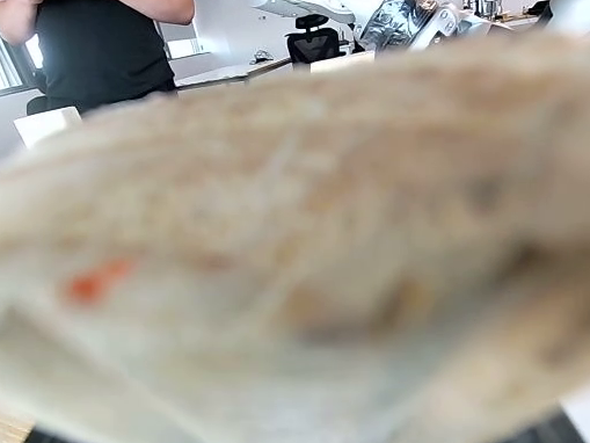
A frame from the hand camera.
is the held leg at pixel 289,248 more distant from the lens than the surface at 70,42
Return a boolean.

false

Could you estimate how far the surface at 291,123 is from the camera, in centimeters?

Measured from the camera, the surface at 291,123 is 6.5 centimeters away.

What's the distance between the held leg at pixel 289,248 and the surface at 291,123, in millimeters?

The real-world distance between the held leg at pixel 289,248 and the surface at 291,123 is approximately 26 millimeters.

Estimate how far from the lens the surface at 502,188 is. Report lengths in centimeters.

The surface at 502,188 sits 5.3 centimeters from the camera.

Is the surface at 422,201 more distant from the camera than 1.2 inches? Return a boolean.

true

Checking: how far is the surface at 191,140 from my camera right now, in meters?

The surface at 191,140 appears at a camera distance of 0.065 meters.

